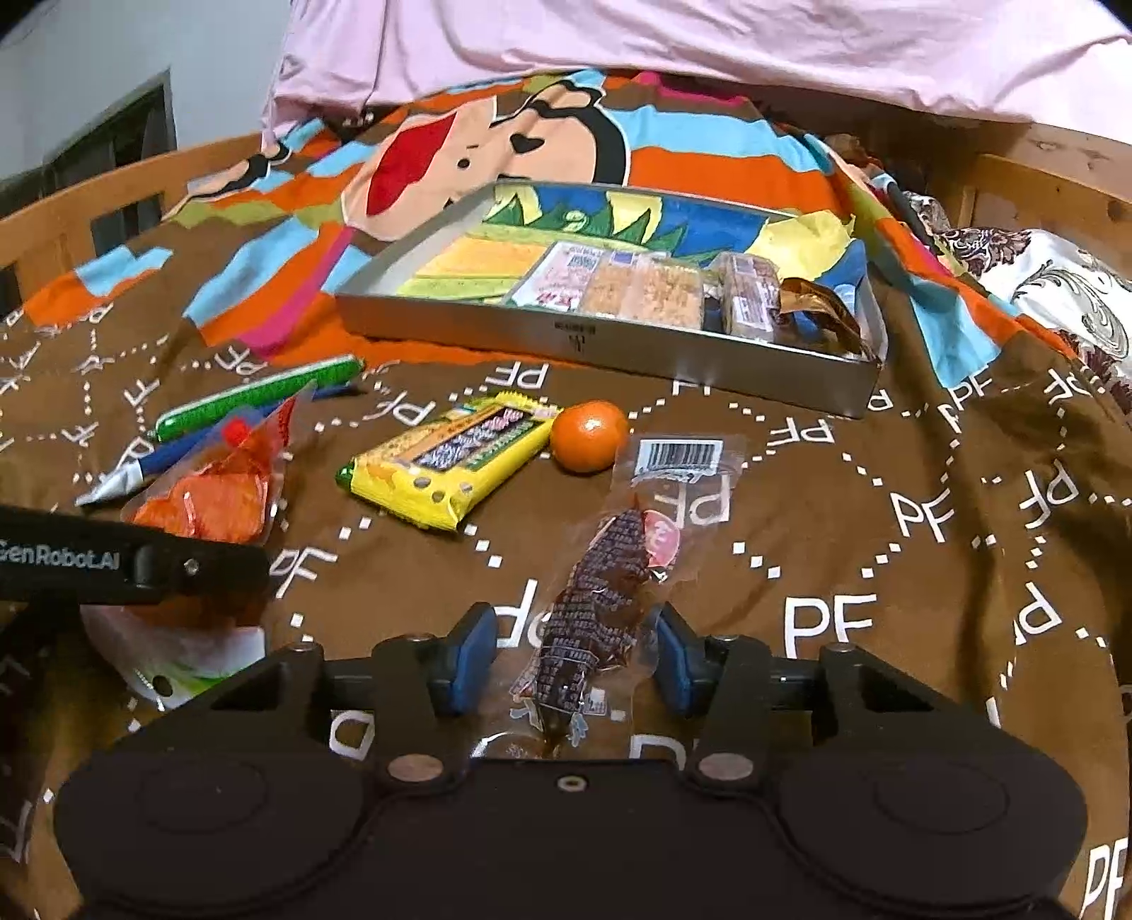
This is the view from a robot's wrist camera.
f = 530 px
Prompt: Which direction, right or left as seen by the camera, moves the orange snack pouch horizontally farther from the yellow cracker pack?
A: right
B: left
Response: B

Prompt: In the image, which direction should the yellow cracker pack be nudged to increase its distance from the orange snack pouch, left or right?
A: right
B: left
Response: A

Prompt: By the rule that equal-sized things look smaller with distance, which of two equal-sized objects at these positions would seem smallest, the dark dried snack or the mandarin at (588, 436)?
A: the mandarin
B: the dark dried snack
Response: A

